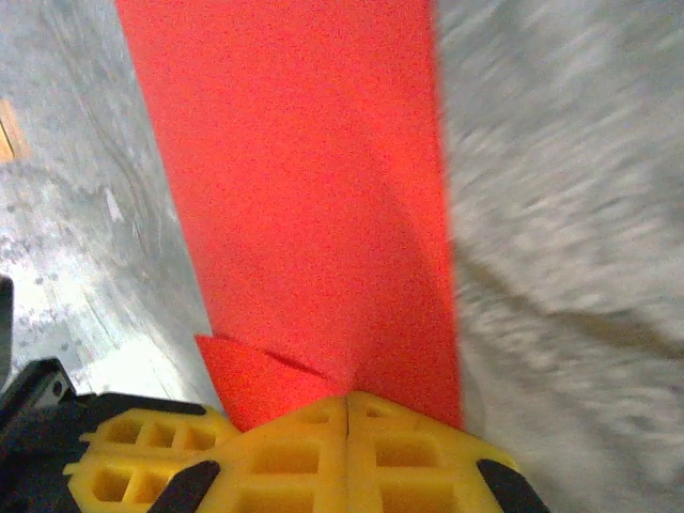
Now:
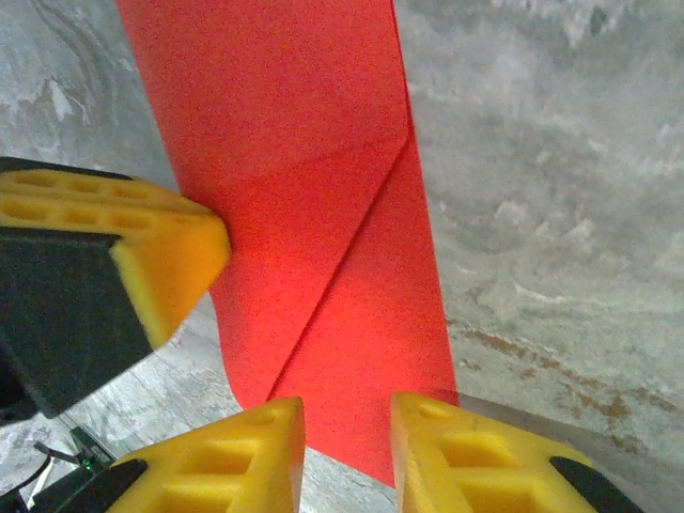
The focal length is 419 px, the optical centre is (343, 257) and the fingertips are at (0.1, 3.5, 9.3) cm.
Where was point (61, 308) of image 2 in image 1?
out of view
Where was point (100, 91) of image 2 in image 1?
[148, 220]
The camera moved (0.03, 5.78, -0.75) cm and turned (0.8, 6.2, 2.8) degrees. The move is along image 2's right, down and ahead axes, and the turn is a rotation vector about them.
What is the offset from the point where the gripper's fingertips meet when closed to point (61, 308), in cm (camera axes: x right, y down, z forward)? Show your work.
In image 1: out of view, so can't triangulate
Estimated depth ≈ 10.1 cm
Right of the camera = (x − centre x) × depth ÷ focal length = (61 − 343) × 10.1 ÷ 419 = -6.8 cm
Down from the camera = (y − centre y) × depth ÷ focal length = (308 − 257) × 10.1 ÷ 419 = 1.2 cm
From the fingertips = (right, down, depth) − fingertips = (-6.8, 1.2, 10.1) − (0.1, 3.5, 9.3) = (-6.9, -2.3, 0.8) cm
Between the fingers? no
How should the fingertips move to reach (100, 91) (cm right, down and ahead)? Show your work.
In image 1: (148, 220)
Lens distortion: small
Without the rotation = (148, 220) rotated by (-0.8, -6.2, -2.8) degrees = (88, 235)
Shift in y = 235 − 91 = 144 px
Pixels from centre = 235 − 257 = -22 px
Depth = (focal length × move down − pixels from centre × move ahead) ÷ shift = (419 × 5.78 − (-22) × (-0.75)) ÷ 144 = (2421.82 − 16.5) ÷ 144 = 2405.32 ÷ 144 = 16.7 cm
Right of the camera = (x − centre x) × depth ÷ focal length = (100 − 343) × 16.7 ÷ 419 = -9.7 cm
Down from the camera = (y − centre y) × depth ÷ focal length = (91 − 257) × 16.7 ÷ 419 = -6.6 cm
From the fingertips = (right, down, depth) − fingertips = (-9.7, -6.6, 16.7) − (0.1, 3.5, 9.3) = (-9.8, -10.1, 7.4) cm
Between the fingers? no
